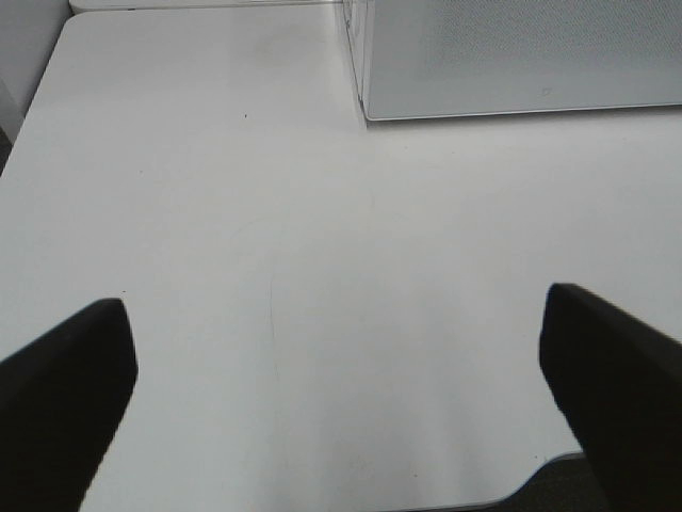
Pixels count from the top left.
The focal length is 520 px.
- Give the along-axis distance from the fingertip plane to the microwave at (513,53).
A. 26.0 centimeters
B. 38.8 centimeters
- B
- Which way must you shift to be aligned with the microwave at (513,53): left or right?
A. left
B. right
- B
